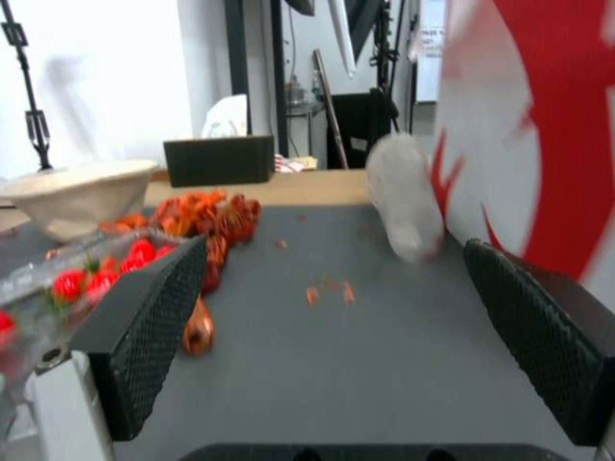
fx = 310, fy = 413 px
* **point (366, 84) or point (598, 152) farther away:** Point (366, 84).
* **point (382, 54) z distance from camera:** 188 cm.
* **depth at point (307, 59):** 263 cm.
